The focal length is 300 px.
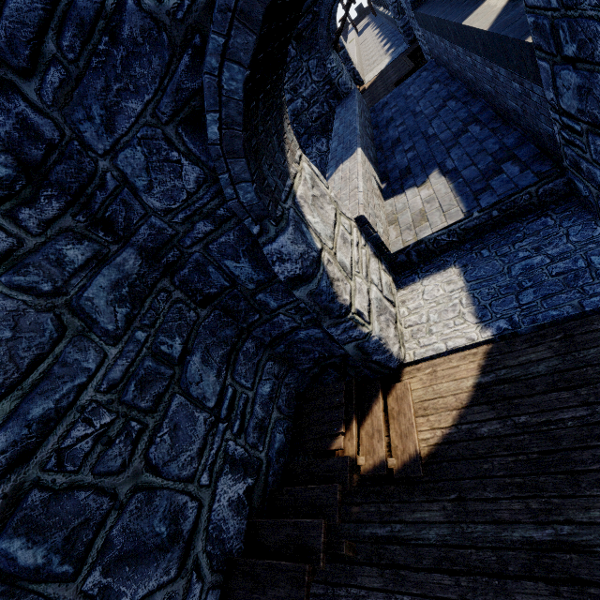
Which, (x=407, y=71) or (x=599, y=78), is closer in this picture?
(x=599, y=78)

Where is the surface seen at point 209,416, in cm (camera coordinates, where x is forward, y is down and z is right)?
(339, 132, -102)

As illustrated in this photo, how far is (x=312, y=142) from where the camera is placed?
13406 millimetres

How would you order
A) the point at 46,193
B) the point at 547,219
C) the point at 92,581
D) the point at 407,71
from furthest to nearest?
1. the point at 407,71
2. the point at 547,219
3. the point at 46,193
4. the point at 92,581

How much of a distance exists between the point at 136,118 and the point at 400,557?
16.0ft

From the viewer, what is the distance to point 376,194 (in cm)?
655

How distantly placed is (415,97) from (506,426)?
34.3ft

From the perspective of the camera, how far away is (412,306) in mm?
5090

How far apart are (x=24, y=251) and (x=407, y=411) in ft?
14.5

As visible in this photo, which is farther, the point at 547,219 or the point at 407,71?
the point at 407,71

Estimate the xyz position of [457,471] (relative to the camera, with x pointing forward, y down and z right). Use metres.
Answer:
(3.25, 1.85, 1.70)

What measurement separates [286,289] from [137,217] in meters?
1.81

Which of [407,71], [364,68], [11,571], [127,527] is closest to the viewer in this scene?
[11,571]

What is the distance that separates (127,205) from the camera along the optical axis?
123 inches

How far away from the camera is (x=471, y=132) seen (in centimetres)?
636

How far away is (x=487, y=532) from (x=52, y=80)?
5.41m

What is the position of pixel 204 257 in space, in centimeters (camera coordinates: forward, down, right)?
(351, -50, -111)

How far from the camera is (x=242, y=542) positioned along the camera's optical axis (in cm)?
312

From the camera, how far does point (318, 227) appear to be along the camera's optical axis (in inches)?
148

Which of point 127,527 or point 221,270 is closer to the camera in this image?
point 127,527

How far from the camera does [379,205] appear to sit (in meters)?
6.32

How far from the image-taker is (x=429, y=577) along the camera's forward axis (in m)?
2.87

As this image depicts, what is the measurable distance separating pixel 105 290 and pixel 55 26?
2068 millimetres
